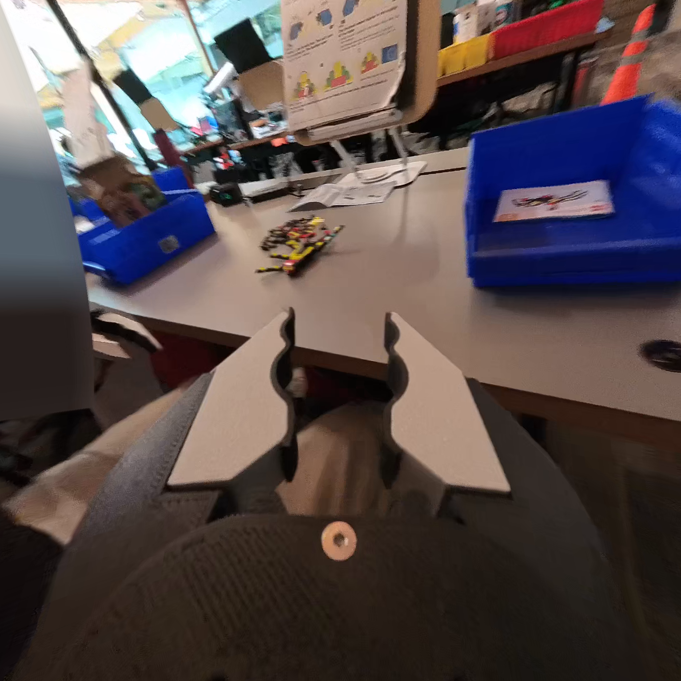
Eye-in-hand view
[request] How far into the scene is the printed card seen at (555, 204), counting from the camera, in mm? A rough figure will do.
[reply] 421mm
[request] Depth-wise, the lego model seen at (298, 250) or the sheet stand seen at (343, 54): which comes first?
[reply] the lego model
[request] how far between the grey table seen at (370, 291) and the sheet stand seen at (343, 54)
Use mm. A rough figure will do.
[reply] 543mm
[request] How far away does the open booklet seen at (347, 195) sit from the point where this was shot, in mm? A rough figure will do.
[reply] 707mm
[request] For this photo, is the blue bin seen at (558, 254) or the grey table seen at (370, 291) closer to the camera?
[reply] the blue bin
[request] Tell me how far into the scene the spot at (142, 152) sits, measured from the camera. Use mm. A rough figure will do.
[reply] 1573mm
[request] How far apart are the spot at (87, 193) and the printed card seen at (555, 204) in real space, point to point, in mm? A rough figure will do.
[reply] 950mm
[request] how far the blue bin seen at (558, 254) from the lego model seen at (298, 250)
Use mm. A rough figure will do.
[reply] 367mm
